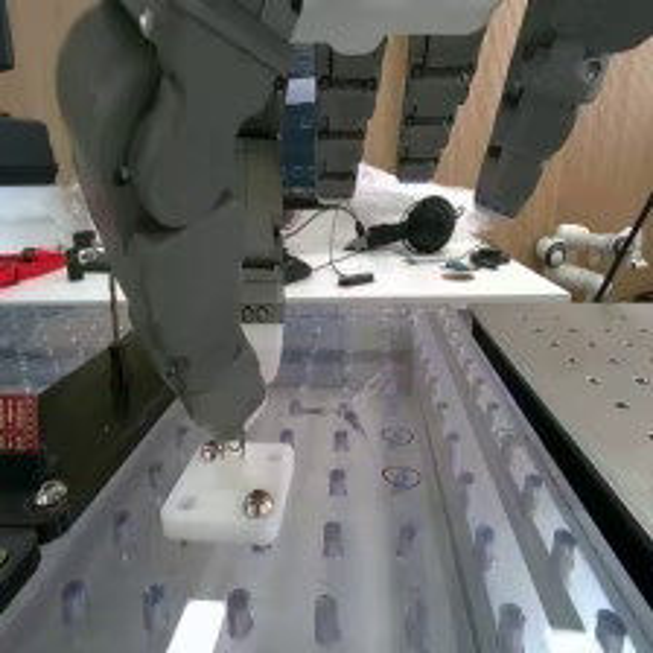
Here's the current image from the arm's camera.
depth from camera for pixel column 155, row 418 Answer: 19.0 centimetres
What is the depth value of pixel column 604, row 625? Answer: 10.2 centimetres
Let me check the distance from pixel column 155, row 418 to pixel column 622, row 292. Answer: 289.9 centimetres
